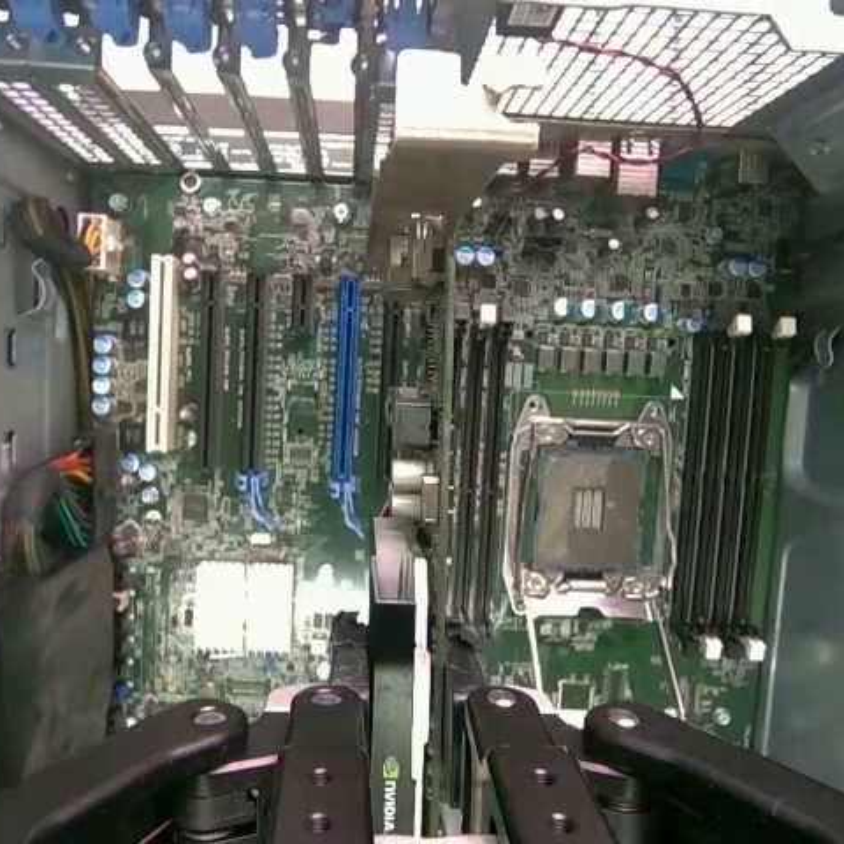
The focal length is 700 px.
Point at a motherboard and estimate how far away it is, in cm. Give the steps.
Pixel: (609, 317)
Endpoints: (99, 421), (777, 449)
Size in pixels = sqrt((777 - 99)**2 + (449 - 421)**2) = 679 px
True size ~ 31.5 cm
Distance = focal length * true size / size in pixels = 700 * 31.5 / 679 = 32.5 cm
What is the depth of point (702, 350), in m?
0.314
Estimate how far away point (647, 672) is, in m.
0.331
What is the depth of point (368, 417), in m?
0.316
